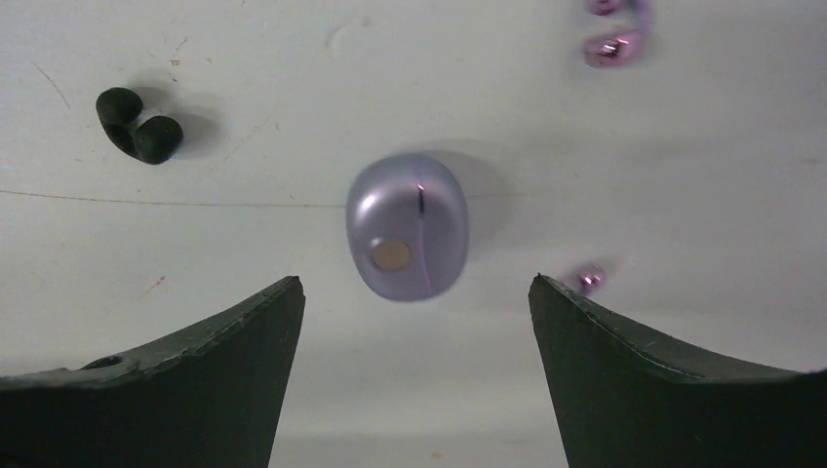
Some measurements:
When the purple earbud at pixel column 612, row 46 is dragged toward the photo's centre, which side of it trails, left or right?
Answer: Right.
If a marble started at the purple earbud at pixel column 612, row 46 and rolled straight toward the right edge of the photo, would it cross the photo's centre line?
Answer: No.
